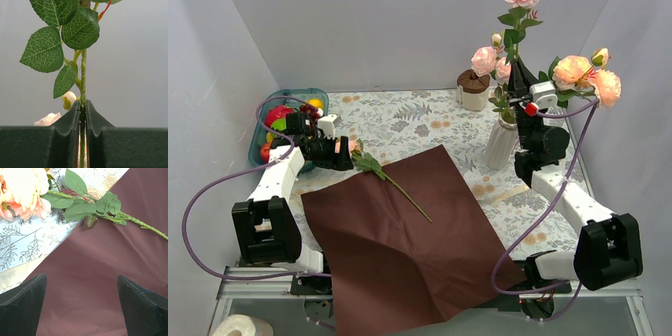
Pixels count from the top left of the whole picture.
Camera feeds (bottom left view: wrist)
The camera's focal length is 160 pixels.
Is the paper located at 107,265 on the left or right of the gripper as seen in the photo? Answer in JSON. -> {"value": "right"}
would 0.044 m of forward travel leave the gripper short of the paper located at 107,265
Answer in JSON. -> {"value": true}
